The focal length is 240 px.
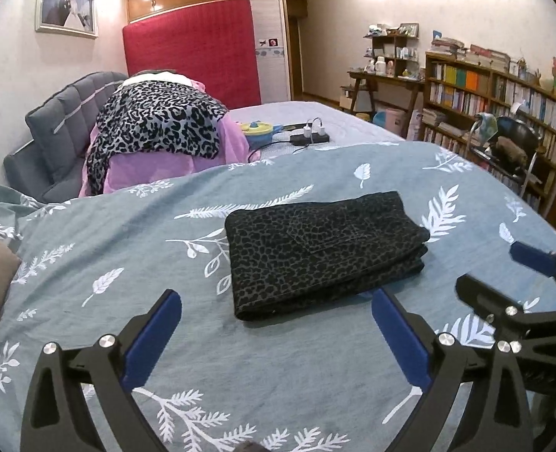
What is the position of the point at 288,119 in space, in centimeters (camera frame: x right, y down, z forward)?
(8.1, -85.2, 176.7)

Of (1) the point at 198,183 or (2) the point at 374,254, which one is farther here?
(1) the point at 198,183

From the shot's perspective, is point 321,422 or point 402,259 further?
point 402,259

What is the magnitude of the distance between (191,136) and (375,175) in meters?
0.69

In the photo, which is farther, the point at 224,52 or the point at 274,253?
the point at 224,52

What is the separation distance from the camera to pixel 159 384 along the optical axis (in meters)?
0.22

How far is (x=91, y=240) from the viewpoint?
1.336 feet

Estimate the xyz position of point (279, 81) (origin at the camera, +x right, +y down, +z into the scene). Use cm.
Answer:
(2.7, -232.0, 332.1)

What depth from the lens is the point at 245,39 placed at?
2.47 meters

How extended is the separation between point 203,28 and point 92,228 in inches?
127.34

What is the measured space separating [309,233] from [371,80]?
3.49 meters

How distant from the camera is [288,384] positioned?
8.94 inches

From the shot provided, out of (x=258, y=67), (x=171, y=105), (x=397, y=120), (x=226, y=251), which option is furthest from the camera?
(x=258, y=67)

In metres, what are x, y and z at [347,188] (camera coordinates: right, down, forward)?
(0.163, -0.087, 0.534)

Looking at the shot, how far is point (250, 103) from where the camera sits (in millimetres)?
3009

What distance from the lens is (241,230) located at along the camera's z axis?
0.37 m

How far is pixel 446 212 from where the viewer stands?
447mm

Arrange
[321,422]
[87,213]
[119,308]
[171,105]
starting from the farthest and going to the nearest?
[171,105]
[87,213]
[119,308]
[321,422]

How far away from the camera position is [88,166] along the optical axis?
859mm

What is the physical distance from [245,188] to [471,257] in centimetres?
51.4

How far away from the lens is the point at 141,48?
2.13 metres

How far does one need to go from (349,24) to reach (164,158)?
4070mm

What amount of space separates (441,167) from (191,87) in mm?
1313
